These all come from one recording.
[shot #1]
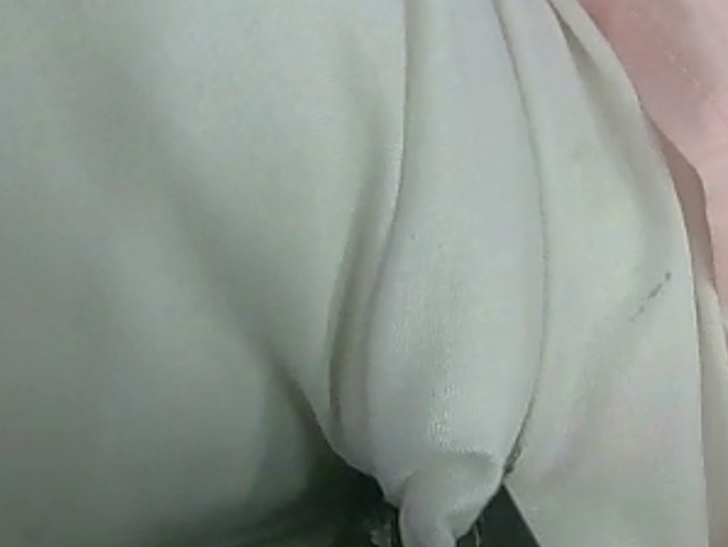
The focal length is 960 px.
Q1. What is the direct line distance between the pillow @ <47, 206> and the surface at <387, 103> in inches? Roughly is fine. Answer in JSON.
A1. {"estimate_in": 2}

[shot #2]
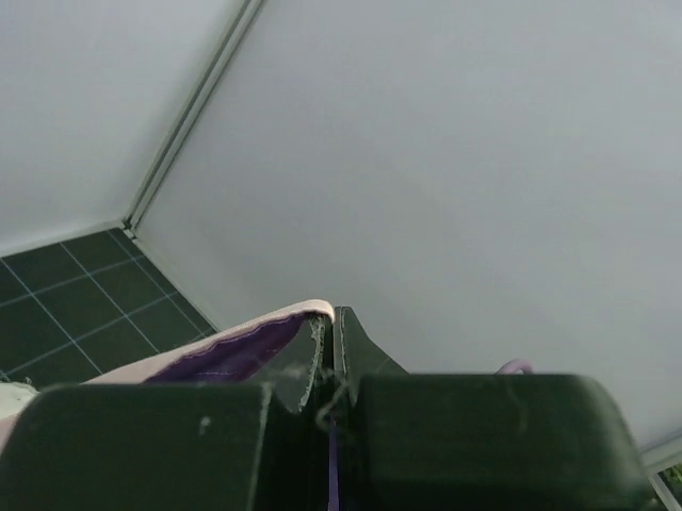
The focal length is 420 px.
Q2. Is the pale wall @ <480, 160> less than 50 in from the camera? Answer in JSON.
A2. {"estimate": true}

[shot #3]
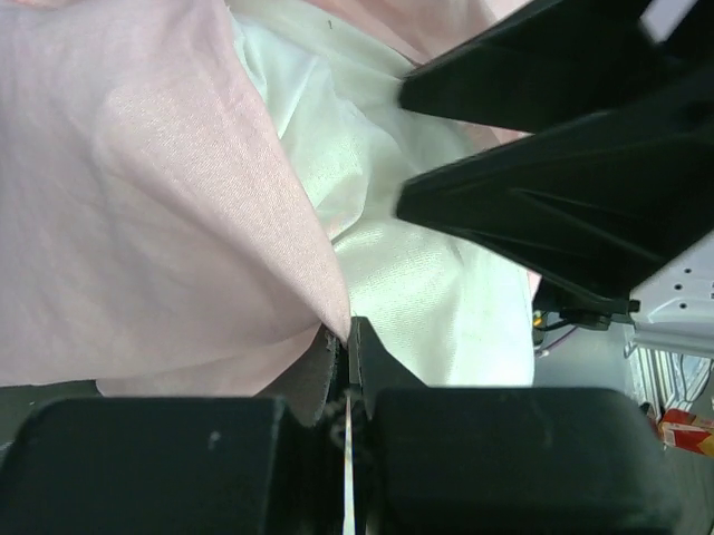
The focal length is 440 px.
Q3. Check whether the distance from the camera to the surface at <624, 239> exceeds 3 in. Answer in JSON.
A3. {"estimate": true}

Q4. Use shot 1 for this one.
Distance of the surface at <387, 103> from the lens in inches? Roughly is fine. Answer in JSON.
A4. {"estimate_in": 6}

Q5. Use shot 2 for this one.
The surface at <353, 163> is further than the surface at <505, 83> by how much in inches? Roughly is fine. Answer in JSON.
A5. {"estimate_in": 5}

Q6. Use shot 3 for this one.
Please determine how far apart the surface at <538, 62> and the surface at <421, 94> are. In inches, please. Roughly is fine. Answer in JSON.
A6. {"estimate_in": 2}

